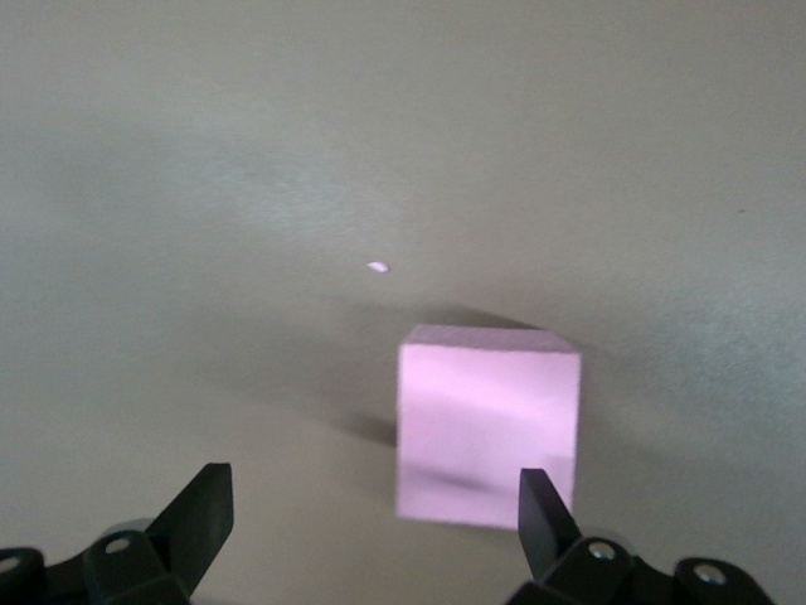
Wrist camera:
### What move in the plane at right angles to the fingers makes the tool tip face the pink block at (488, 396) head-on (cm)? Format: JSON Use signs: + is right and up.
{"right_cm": 3.7, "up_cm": 3.3}

